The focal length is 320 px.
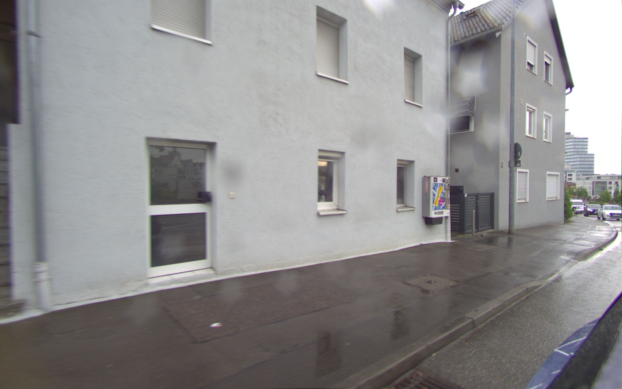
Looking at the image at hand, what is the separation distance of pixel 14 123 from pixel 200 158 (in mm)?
2091

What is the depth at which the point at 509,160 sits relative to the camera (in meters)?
12.1

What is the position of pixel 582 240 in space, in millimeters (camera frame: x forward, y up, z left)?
(9985, -1489, -8550)

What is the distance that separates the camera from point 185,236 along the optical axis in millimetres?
4743

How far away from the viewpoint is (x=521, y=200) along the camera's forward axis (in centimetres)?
1338

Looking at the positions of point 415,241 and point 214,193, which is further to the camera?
point 415,241

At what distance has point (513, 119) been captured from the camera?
11.1 meters

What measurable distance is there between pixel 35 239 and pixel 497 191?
13.2 metres

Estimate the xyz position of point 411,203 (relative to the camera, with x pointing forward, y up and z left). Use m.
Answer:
(8.23, -0.32, -2.68)

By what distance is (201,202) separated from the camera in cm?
489

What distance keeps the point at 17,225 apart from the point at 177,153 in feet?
6.36

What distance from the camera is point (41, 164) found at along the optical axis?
11.3 feet

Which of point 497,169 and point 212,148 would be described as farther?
point 497,169

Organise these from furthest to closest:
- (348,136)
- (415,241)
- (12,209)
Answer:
(415,241), (348,136), (12,209)

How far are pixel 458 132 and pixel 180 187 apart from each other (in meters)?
12.0

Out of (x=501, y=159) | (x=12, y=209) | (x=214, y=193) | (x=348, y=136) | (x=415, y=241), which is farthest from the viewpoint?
(x=501, y=159)

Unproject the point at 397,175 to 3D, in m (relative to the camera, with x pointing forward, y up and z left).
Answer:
(8.07, 0.36, -2.26)

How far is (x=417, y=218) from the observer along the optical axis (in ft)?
26.8

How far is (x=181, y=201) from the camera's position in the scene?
4.69m

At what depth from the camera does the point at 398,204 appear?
774cm

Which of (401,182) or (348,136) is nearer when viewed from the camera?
(348,136)

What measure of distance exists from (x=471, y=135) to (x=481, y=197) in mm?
2394

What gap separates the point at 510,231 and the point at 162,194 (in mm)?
11312
